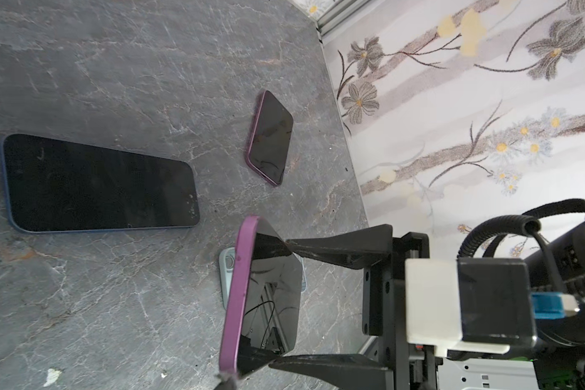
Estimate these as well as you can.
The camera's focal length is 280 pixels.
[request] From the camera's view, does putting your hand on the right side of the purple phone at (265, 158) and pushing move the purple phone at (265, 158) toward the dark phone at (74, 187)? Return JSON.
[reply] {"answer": "yes"}
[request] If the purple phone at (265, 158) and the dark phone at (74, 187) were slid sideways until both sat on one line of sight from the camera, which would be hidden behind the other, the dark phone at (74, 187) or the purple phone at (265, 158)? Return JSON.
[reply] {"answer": "the purple phone"}
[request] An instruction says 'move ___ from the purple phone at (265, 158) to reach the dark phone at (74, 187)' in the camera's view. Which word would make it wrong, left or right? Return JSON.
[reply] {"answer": "right"}
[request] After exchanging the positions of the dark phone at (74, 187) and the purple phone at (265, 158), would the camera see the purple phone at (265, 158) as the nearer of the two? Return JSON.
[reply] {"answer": "yes"}
